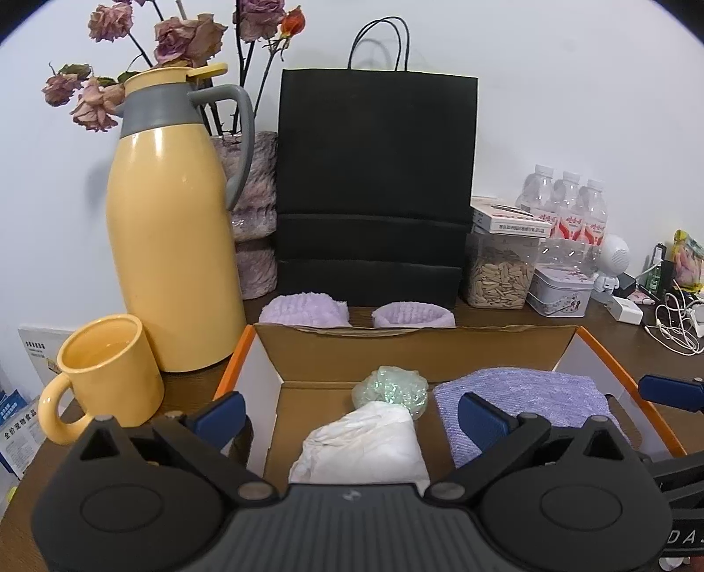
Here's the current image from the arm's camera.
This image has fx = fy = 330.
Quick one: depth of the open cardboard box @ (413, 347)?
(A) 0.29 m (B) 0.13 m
(A) 0.29 m
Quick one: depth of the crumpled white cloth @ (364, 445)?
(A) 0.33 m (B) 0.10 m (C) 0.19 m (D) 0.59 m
(C) 0.19 m
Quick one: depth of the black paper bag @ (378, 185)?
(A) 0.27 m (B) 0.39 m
(B) 0.39 m
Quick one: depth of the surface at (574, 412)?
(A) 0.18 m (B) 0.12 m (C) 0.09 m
(A) 0.18 m
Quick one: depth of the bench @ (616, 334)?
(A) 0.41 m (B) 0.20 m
(A) 0.41 m
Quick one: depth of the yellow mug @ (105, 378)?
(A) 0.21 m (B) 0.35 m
(A) 0.21 m
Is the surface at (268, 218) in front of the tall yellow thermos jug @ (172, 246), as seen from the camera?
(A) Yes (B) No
(B) No
